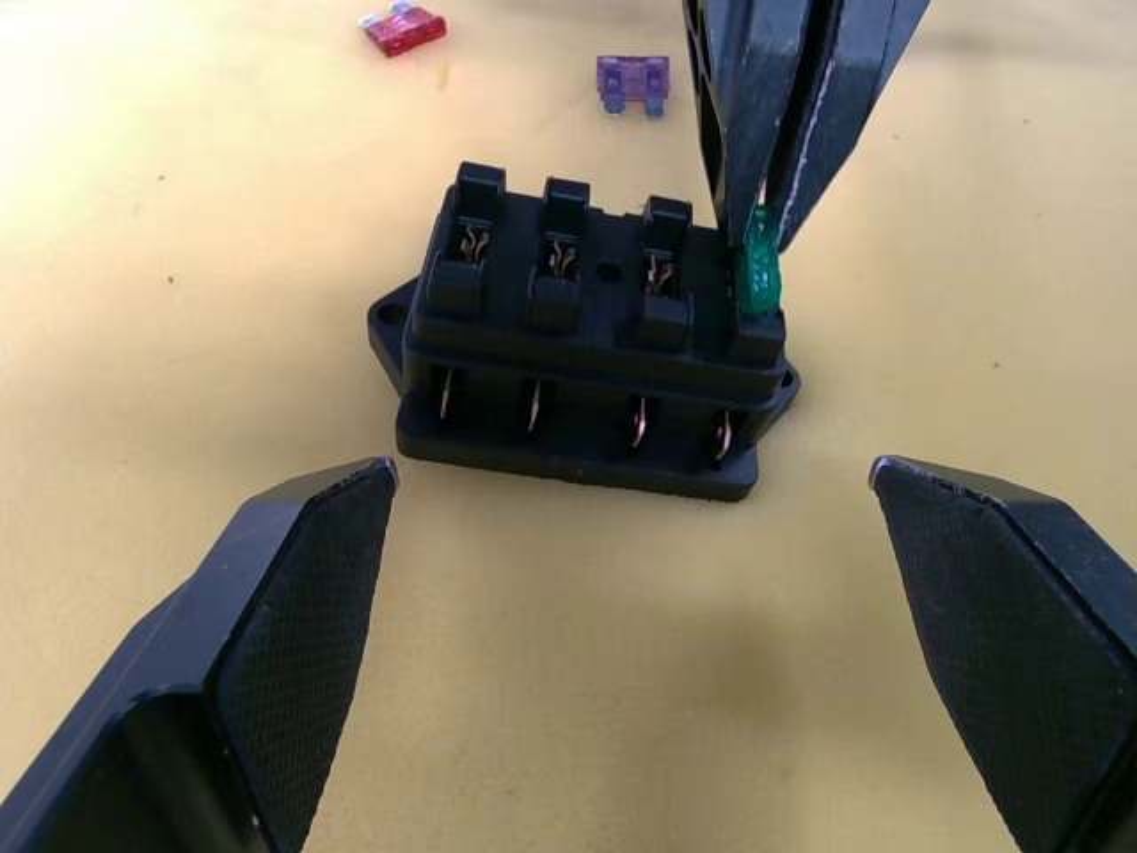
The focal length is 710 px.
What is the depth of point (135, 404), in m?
0.126
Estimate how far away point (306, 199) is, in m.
0.154
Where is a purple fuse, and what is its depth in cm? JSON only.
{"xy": [633, 84], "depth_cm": 17.2}
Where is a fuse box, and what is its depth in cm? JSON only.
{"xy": [585, 338], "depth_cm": 11.0}
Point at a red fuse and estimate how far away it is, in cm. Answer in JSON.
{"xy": [402, 27], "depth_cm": 17.9}
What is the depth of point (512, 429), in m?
0.122
